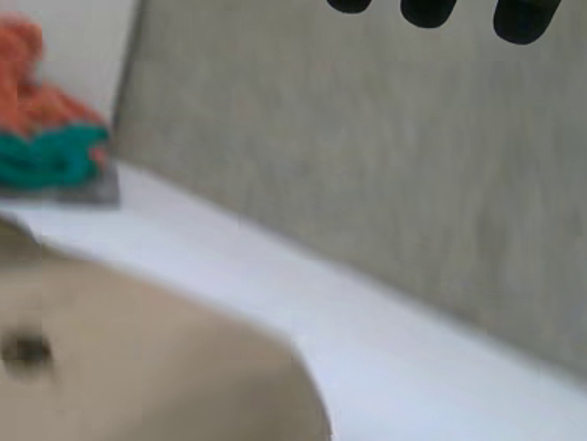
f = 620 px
**I'm trying to tell which is farther from the camera, pixel (133, 72) or pixel (263, 56).**
pixel (133, 72)

**How far do you reckon pixel (586, 162) is from pixel (133, 72)? Roughly is fine.**
648 mm

**Please compute the straight-line distance between pixel (438, 354) and pixel (140, 220). Roughly is fine.**
342 mm

**Let me check the distance from pixel (139, 14) to pixel (442, 137). Roughly is fine.**
518 mm

**Give the depth of pixel (438, 354) relative to the camera. Roughly is fine.**
566 mm

**From the camera, how far is pixel (139, 14)? Roughly is fine.**
927 mm

**Say whether pixel (442, 137) is located less than 500 mm from the camera that shot this.**
no

